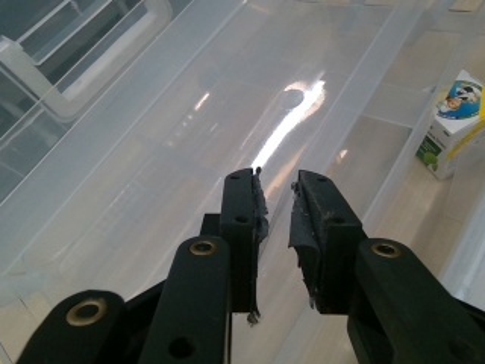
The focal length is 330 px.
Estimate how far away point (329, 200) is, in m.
0.089
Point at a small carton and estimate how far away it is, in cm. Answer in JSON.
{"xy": [469, 108], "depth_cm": 23.0}
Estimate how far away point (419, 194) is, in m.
0.278
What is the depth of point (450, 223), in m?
0.257
